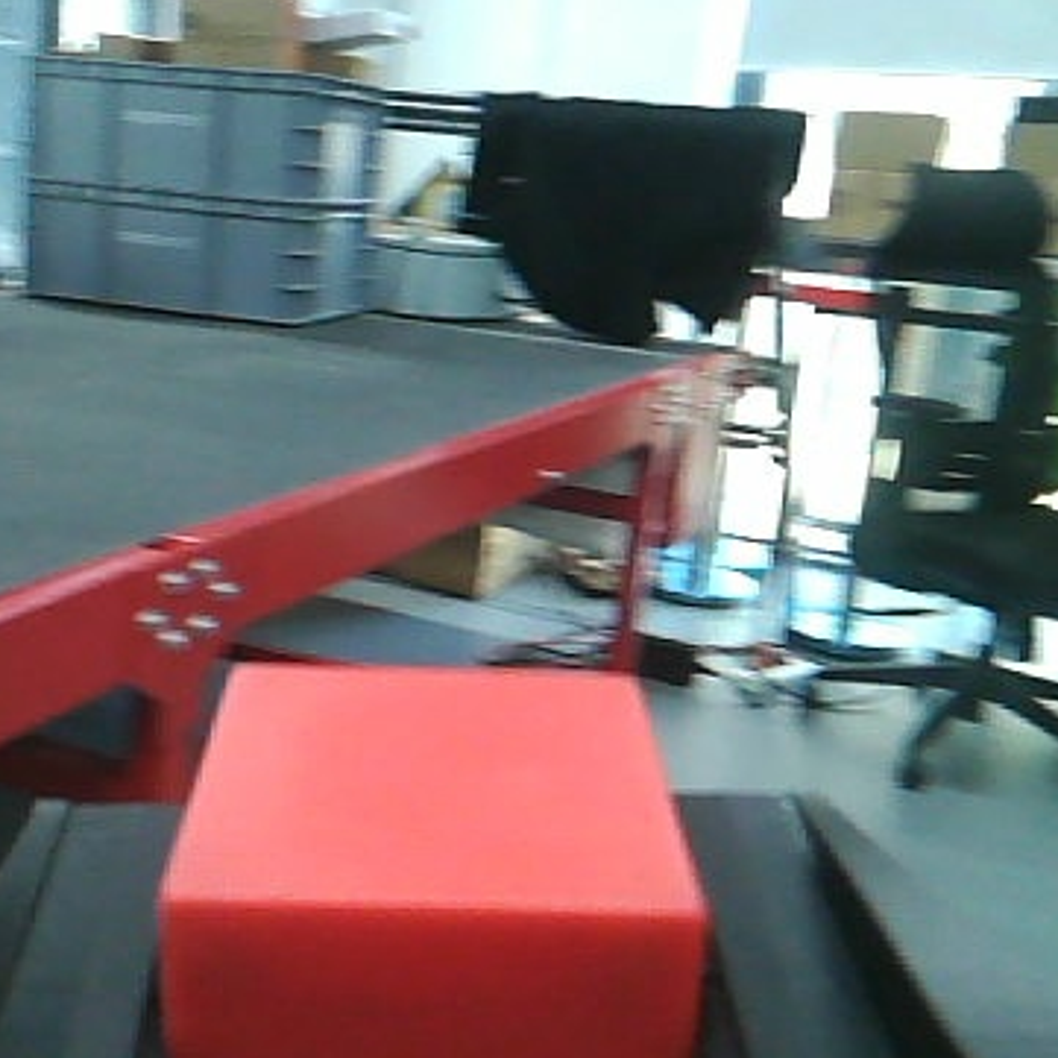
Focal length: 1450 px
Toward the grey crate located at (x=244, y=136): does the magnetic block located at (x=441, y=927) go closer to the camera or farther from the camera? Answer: farther
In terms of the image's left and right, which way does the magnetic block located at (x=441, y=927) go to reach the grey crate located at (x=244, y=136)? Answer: left
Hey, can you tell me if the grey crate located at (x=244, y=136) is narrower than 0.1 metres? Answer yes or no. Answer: no
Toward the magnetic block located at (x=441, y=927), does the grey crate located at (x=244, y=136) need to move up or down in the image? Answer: down
